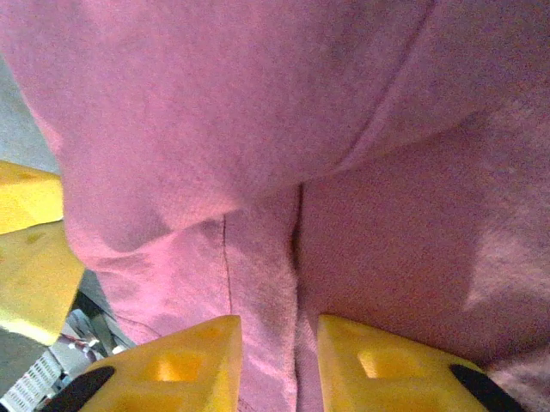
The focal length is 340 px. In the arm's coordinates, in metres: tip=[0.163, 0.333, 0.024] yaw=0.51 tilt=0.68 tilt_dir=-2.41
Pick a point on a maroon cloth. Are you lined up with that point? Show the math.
Maroon cloth: at (186, 115)
Where the gripper would land if lowered vertically: (283, 325)
Error right in the picture ≈ -0.029 m
Error up in the picture ≈ 0.054 m
Picture right, in the arm's axes = (cos(yaw), sin(yaw)) = (cos(0.51), sin(0.51)) = (0.873, 0.488)
Picture up, in the arm's axes = (-sin(yaw), cos(yaw)) = (-0.488, 0.873)
Move = error right × picture right + error up × picture up = -0.029 × (0.873, 0.488) + 0.054 × (-0.488, 0.873) = (-0.052, 0.033) m
New position = tip + move = (0.163, 0.333) + (-0.052, 0.033) = (0.111, 0.366) m
Distance to move = √((-0.052)² + 0.033²) = 0.062 m
Lined up (within 0.02 m)? 0.062 ≥ 0.02, so no
